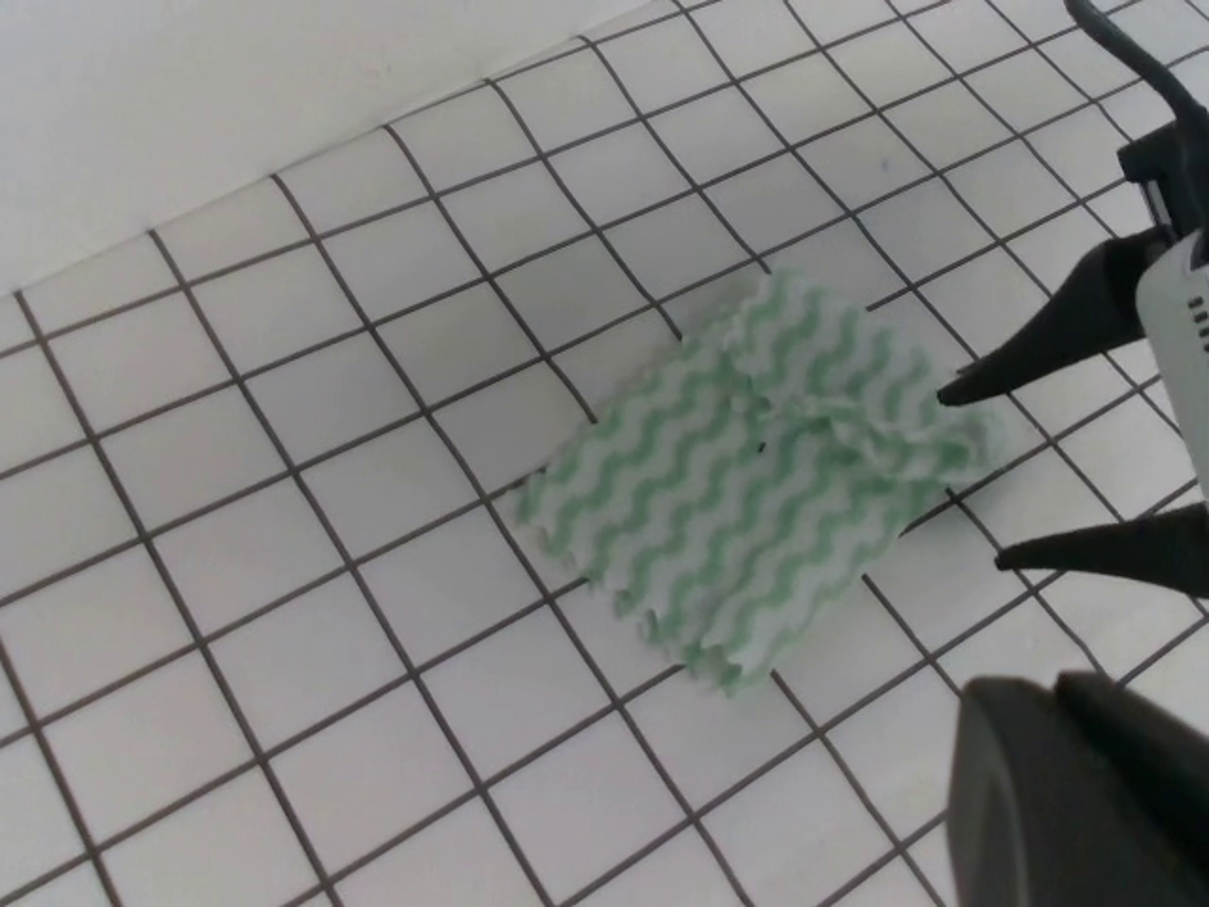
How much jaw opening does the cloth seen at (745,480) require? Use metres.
0.10 m
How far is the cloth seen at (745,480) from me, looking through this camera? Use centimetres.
39 cm
